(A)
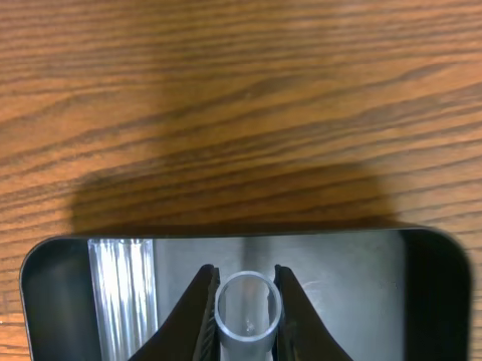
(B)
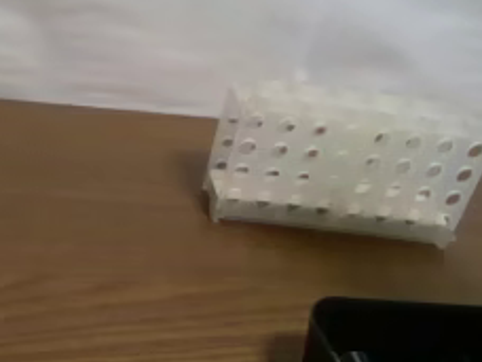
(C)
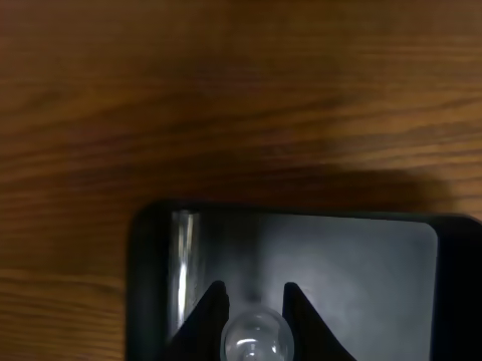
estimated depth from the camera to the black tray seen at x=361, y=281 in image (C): 7.9 in
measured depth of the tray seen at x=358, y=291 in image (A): 6.8 in
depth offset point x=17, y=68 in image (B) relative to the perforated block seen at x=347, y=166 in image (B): 3.4 in
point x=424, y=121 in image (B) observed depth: 20.3 in
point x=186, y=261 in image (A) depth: 7.1 in
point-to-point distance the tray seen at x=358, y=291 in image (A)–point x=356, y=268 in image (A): 0.5 in
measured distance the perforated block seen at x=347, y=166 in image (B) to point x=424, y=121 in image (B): 2.3 in
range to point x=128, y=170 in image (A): 7.1 in
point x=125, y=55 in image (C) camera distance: 8.6 in
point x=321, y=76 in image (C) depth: 8.0 in
